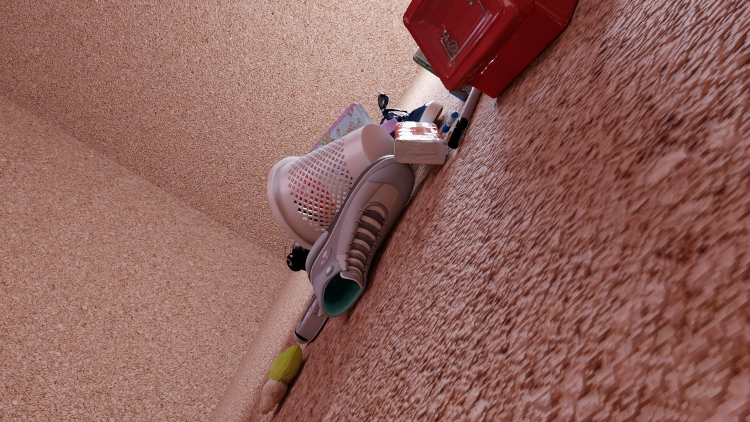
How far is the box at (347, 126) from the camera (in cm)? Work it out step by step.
Opposite edges: (313, 147), (394, 128)
Real size parallel to the image plane ≈ 16.9 cm
Size in pixels = √((394 - 313)² + (147 - 128)²) = 83 px
Focal length ≈ 540 px
Depth = focal length × real size / size in pixels = 540 × 16.9 / 83 = 110.0 cm
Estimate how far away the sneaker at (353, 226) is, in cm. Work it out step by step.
Opposite edges: (393, 157), (319, 305)
Real size parallel to the image plane ≈ 24.8 cm
Size in pixels = √((393 - 319)² + (305 - 157)²) = 165 px
Depth = focal length × real size / size in pixels = 540 × 24.8 / 165 = 81.2 cm
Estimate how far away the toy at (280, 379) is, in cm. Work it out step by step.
Opposite edges: (298, 346), (260, 412)
Real size parallel to the image plane ≈ 13.1 cm
Size in pixels = √((298 - 260)² + (412 - 346)²) = 76 px
Depth = focal length × real size / size in pixels = 540 × 13.1 / 76 = 93.1 cm
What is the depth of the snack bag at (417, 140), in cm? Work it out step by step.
Opposite edges: (394, 147), (448, 147)
Real size parallel to the image plane ≈ 8.7 cm
Size in pixels = 448 - 394 = 54 px
Depth = focal length × real size / size in pixels = 540 × 8.7 / 54 = 87.0 cm
